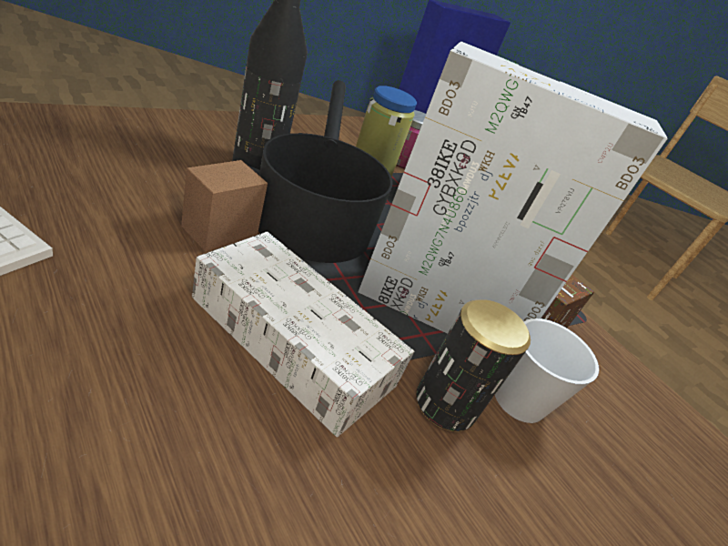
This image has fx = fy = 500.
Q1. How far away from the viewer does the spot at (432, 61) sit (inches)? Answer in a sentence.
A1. The estimated depth of the spot at (432, 61) from the camera is 87.4 inches.

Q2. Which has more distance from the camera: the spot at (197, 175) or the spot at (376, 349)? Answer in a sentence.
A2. Between the spot at (376, 349) and the spot at (197, 175), the greater distance from the camera belongs to the spot at (197, 175).

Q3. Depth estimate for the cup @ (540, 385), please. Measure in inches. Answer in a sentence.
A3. Relative to the camera, the cup @ (540, 385) sits at a depth of 18.9 inches.

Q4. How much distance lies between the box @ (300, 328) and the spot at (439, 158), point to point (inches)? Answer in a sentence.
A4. The distance of the box @ (300, 328) from the spot at (439, 158) is about 8.4 inches.

